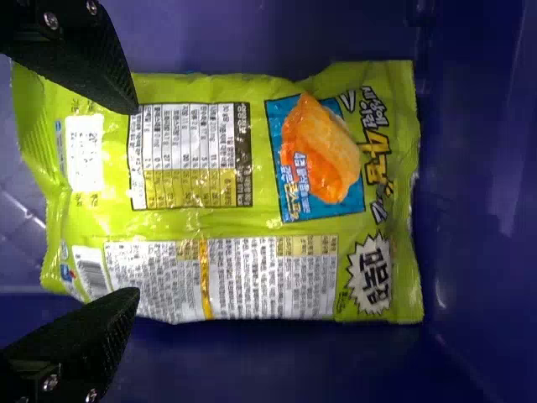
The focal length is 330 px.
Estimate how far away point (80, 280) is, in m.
0.192
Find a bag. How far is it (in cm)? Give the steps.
Pixel: (252, 221)
Edge pixels: (216, 75), (217, 318)
Apparent size = √((217 - 216)² + (318 - 75)²) = 243 px
Physical size ≈ 13.8 cm
Depth = focal length × physical size / apparent size = 330 × 13.8 / 243 = 18.7 cm
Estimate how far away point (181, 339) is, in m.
0.194
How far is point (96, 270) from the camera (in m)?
0.187
